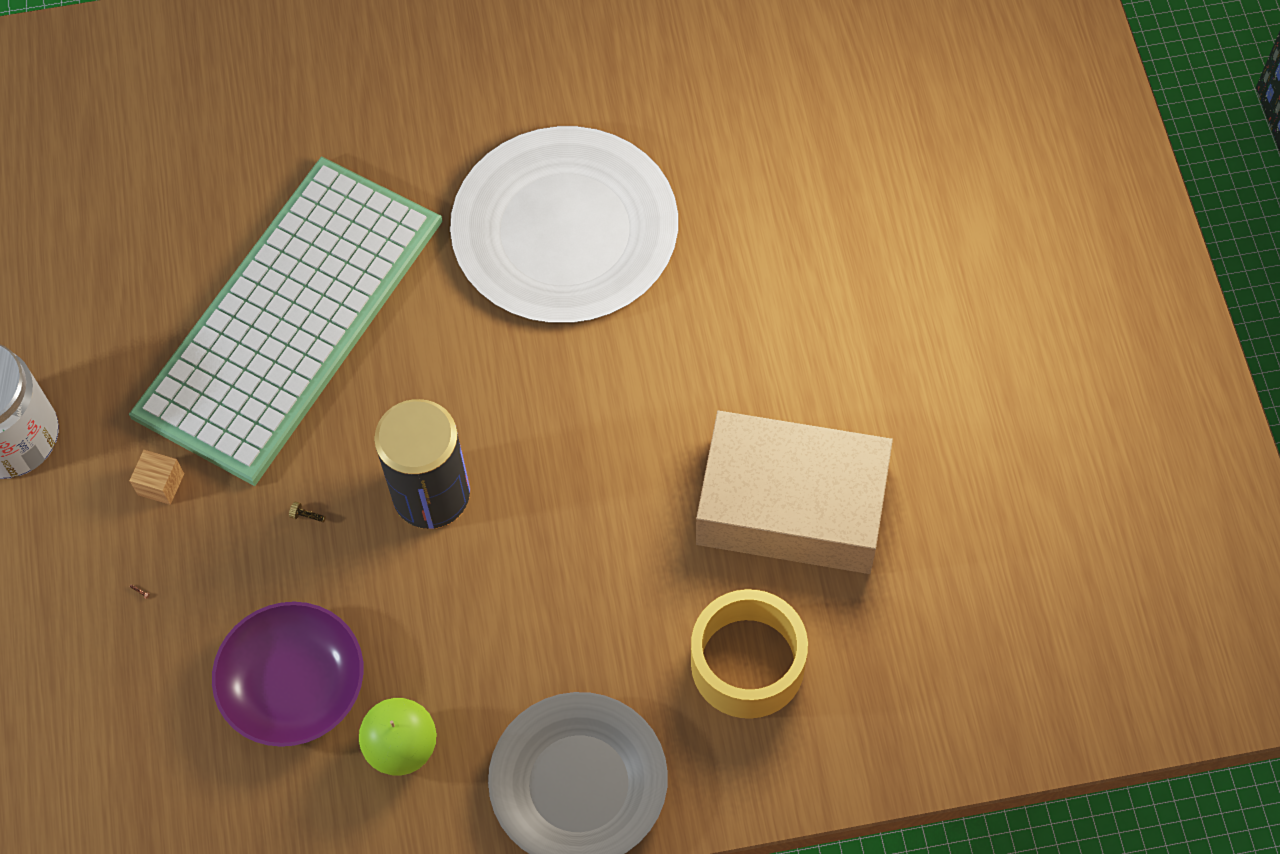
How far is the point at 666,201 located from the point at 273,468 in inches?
16.69

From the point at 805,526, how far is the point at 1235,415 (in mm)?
401

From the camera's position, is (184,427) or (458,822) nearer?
(458,822)

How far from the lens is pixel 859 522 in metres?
1.717

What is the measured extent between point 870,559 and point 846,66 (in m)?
0.511

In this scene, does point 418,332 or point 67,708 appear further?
point 418,332

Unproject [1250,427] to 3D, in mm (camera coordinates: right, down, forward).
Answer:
(524, 0, 1809)

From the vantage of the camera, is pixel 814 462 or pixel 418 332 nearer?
pixel 814 462

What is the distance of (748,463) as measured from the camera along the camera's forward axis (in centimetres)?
174.1

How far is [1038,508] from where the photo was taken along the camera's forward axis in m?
1.780

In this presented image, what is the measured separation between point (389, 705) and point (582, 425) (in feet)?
1.016

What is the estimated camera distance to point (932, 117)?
195.1 centimetres

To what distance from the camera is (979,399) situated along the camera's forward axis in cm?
182.5

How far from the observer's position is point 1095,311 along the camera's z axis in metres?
1.860

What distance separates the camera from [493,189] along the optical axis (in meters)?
1.914

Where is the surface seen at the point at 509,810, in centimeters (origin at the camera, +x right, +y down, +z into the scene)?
(-10.3, 30.2, 166.2)

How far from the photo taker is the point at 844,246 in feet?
6.213
